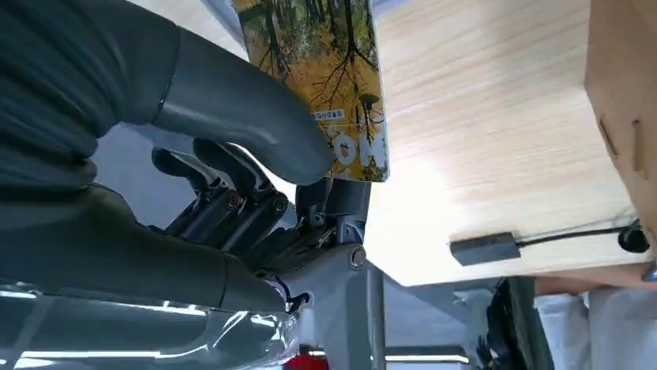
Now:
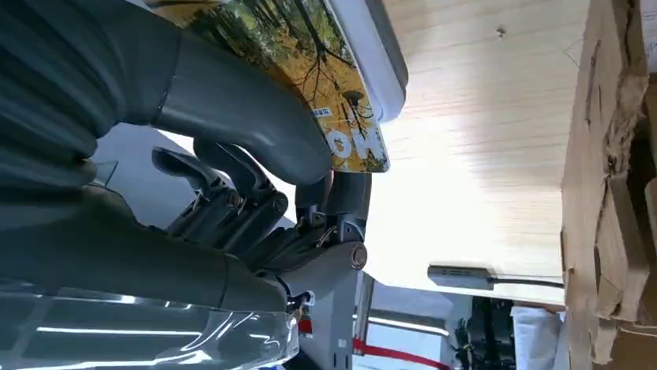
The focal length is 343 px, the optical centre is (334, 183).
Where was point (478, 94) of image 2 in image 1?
out of view
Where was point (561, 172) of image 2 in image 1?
[584, 64]
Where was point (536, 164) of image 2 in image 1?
[557, 58]
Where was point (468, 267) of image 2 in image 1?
[491, 234]
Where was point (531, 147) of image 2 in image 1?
[551, 34]
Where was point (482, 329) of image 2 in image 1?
[503, 341]
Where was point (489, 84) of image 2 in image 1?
out of view
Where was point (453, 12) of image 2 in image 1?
out of view
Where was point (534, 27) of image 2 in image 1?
out of view
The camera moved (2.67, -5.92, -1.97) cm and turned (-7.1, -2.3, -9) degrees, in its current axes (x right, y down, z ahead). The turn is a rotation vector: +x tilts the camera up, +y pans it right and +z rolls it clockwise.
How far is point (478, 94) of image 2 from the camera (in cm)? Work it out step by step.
Match in image 1: out of view, so can't triangulate
Estimated depth ≈ 15.2 cm
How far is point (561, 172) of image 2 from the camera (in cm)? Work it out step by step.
Match in image 1: (584, 64)
Lens distortion: small
With the camera's turn undone = (584, 64) rotated by (7.1, 2.3, 9) degrees = (639, 55)
Shift in y = 55 - 172 = -117 px
Pixels from centre = 55 - 183 = -128 px
Depth = (focal length · move down - pixels from centre · move ahead) / shift = (343 · (-5.92) - (-128) · (-1.97)) / (-117) = (-2030.56 - 252.16) / (-117) = -2282.72 / (-117) = 19.5 cm
